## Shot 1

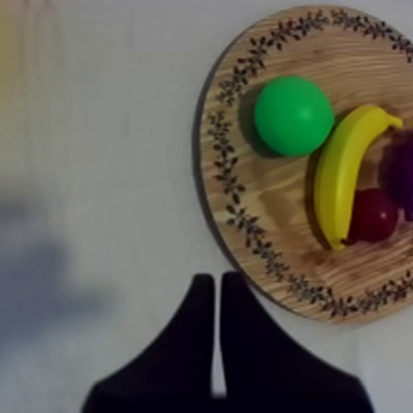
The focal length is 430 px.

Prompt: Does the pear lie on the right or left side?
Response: Right

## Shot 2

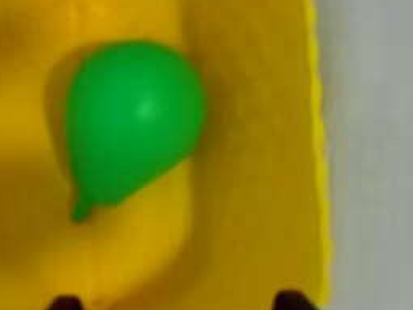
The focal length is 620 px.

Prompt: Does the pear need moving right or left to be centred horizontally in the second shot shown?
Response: Right

